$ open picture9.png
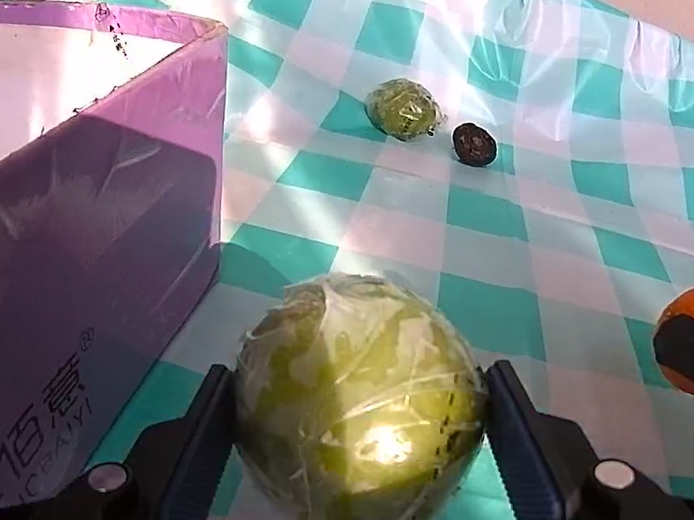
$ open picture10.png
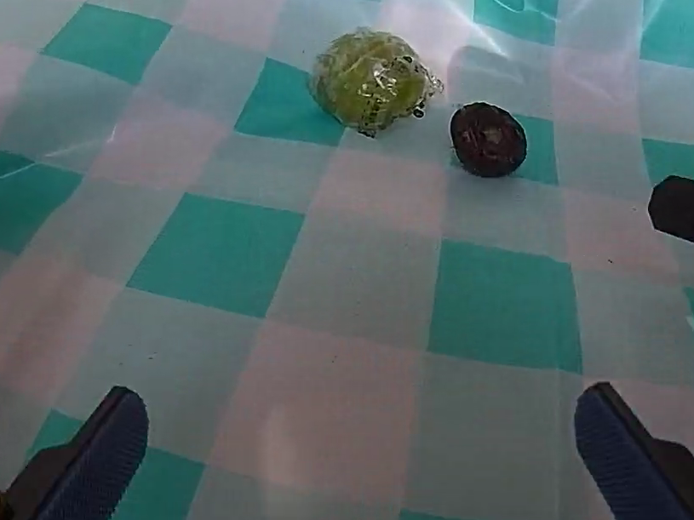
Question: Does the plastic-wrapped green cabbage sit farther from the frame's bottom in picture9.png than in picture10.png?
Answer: no

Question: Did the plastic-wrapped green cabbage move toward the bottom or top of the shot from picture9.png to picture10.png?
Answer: top

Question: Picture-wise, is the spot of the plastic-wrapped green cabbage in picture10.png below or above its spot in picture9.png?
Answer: above

